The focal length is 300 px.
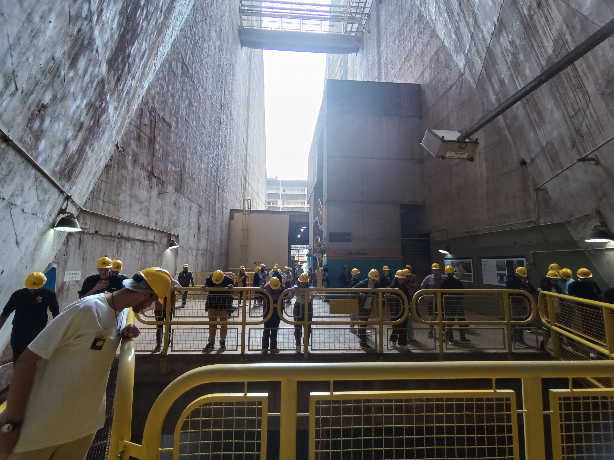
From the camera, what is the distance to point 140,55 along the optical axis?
21.6 ft

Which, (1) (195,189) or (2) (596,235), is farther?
(1) (195,189)

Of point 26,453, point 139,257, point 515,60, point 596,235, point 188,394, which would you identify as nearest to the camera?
point 26,453

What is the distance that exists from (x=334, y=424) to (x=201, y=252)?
1423cm

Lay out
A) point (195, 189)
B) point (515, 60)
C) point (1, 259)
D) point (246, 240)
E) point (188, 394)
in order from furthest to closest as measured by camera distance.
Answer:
point (246, 240) → point (195, 189) → point (515, 60) → point (188, 394) → point (1, 259)

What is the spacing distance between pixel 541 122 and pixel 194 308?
924 cm

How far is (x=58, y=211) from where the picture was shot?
18.2 feet

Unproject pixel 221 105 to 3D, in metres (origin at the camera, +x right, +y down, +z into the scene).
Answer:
(-5.91, -8.59, 20.77)

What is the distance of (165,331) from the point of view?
16.8 feet

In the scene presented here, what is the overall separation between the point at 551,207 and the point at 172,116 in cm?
1348

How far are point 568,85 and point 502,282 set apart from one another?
6301 mm

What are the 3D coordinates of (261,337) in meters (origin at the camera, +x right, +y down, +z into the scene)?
(-1.07, 2.52, 7.07)

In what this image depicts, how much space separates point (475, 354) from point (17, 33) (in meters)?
7.62

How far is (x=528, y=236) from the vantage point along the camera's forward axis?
9.03 meters

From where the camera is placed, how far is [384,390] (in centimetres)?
548

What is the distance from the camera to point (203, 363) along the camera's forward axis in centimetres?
527

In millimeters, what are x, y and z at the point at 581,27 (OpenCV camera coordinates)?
(4648, -3428, 5105)

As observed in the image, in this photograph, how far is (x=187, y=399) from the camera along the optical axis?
4980 millimetres

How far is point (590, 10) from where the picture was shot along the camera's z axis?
4820 mm

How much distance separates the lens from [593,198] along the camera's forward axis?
6230 mm

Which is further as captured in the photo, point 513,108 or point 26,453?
point 513,108

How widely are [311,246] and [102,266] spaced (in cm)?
1899

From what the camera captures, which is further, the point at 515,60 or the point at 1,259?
the point at 515,60
